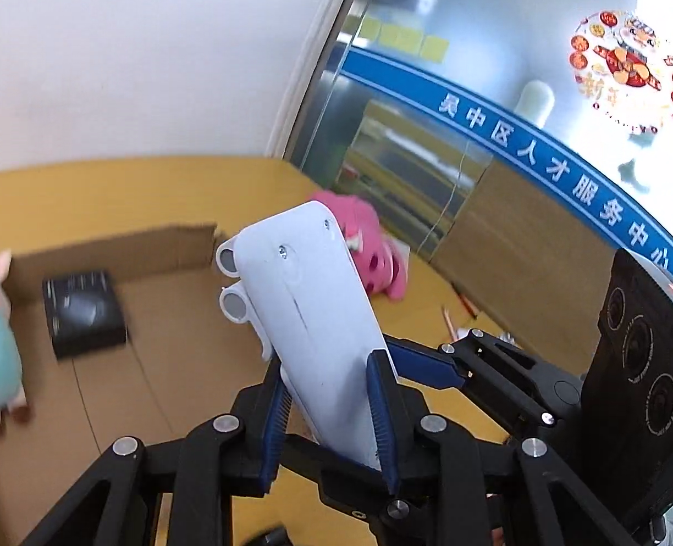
* **the spot at x=47, y=327 z-depth:** 30.9 centimeters
* **lens-to-spot at x=193, y=112 distance:** 78.0 centimeters
* **distance between the spot at x=481, y=45 and the spot at x=583, y=430:** 85.9 centimeters
